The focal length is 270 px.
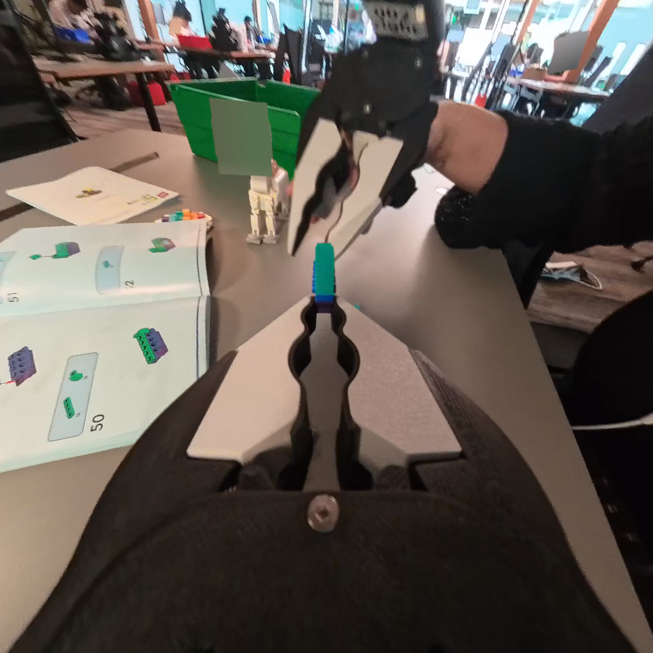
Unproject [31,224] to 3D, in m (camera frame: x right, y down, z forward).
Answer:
(-0.338, -0.117, 0.314)

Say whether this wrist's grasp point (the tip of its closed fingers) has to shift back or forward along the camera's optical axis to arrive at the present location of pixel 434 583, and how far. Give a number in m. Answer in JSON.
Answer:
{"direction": "back", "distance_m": 0.110}

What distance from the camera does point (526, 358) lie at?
0.751 feet

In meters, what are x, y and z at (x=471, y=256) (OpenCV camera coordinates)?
(0.180, -0.087, 0.341)

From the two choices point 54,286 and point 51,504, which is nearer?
point 51,504

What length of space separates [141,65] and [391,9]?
3.376 m

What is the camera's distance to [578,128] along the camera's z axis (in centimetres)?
27.2

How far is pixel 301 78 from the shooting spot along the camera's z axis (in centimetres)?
150.8

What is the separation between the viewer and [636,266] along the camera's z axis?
6.298 feet

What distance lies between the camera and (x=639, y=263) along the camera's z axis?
1910mm

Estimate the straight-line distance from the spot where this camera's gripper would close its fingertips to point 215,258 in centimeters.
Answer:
19.6

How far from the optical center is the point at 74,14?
3740mm

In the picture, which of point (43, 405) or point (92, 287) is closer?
point (43, 405)

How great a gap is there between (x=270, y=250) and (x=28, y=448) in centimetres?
24.5

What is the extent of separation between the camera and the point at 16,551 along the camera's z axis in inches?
4.90

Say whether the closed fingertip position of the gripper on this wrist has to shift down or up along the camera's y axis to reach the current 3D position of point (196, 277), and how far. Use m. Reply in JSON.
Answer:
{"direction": "up", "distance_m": 0.030}

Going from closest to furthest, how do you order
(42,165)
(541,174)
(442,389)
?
(442,389)
(541,174)
(42,165)

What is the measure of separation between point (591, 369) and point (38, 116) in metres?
2.441

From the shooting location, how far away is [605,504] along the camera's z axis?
176 mm

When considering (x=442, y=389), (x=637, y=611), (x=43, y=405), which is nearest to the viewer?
(x=442, y=389)

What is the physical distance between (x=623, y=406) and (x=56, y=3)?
6.608 m

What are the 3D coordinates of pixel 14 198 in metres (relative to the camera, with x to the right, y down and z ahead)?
(-0.401, -0.165, 0.352)

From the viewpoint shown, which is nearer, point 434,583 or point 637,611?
point 434,583

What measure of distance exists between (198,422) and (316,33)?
684.7 cm

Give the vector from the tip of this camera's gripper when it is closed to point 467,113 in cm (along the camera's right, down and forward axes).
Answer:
(12.8, -17.9, 9.7)

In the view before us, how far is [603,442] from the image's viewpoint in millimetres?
195

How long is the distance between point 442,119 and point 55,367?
353 millimetres
